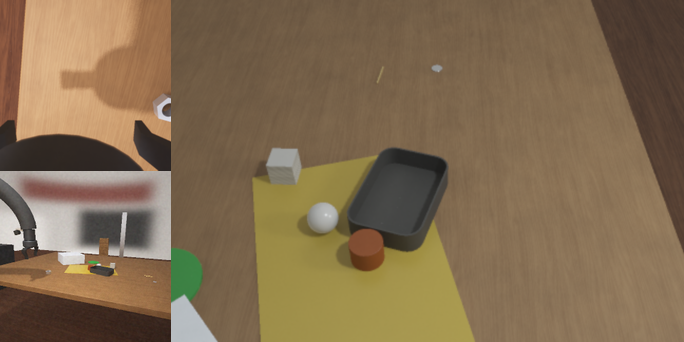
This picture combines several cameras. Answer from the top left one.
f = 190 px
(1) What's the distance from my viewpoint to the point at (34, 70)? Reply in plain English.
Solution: The camera sees the point at (34, 70) at a depth of 25.2 cm.
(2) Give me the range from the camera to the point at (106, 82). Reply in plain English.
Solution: The distance between the lens and the point at (106, 82) is 26.0 cm.
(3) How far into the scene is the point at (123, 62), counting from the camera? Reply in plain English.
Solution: Relative to the camera, the point at (123, 62) sits at a depth of 25.1 cm.
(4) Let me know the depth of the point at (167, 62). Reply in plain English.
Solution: The estimated depth of the point at (167, 62) from the camera is 25.2 cm.
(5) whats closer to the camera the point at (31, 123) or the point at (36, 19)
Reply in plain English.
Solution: Of the point at (31, 123) and the point at (36, 19), the one in front from the camera's view is the point at (36, 19).
